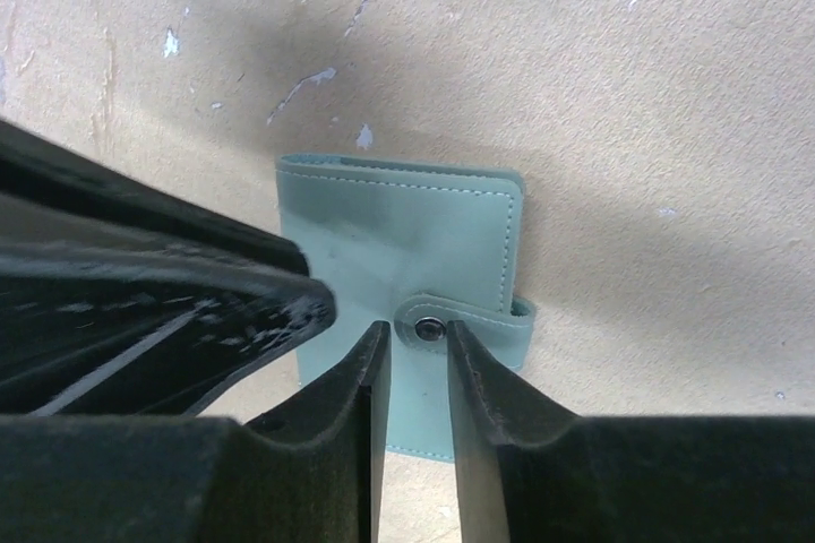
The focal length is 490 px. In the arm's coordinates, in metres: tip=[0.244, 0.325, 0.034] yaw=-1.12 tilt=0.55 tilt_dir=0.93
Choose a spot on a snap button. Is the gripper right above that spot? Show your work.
Snap button: pixel (429, 327)
Spot straight below the gripper: (422, 322)
Gap right in the image ≈ 0.003 m
Gap up in the image ≈ -0.001 m
Image right, in the arm's axes = (cos(yaw), sin(yaw)) = (cos(-1.12), sin(-1.12)) = (0.436, -0.900)
Image up, in the arm's axes = (-sin(yaw), cos(yaw)) = (0.900, 0.436)
Move = gap right × image right + gap up × image up = 0.003 × (0.436, -0.900) + (-0.001) × (0.900, 0.436) = (0.000, -0.003) m
New position = tip + move = (0.244, 0.325) + (0.000, -0.003) = (0.244, 0.322) m
Length of the move = √(0.000² + (-0.003)²) = 0.003 m
Lined up (within 0.02 m)? 0.003 < 0.02, so yes
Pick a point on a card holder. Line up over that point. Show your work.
Card holder: pixel (402, 229)
Spot straight below the gripper: (422, 322)
Gap right in the image ≈ -0.007 m
Gap up in the image ≈ 0.030 m
Image right, in the arm's axes = (cos(yaw), sin(yaw)) = (cos(-1.12), sin(-1.12)) = (0.436, -0.900)
Image up, in the arm's axes = (-sin(yaw), cos(yaw)) = (0.900, 0.436)
Move = gap right × image right + gap up × image up = -0.007 × (0.436, -0.900) + 0.030 × (0.900, 0.436) = (0.024, 0.019) m
New position = tip + move = (0.244, 0.325) + (0.024, 0.019) = (0.268, 0.344) m
Length of the move = √(0.024² + 0.019²) = 0.031 m
Lined up to begin with (within 0.02 m)? 0.031 ≥ 0.02, so no
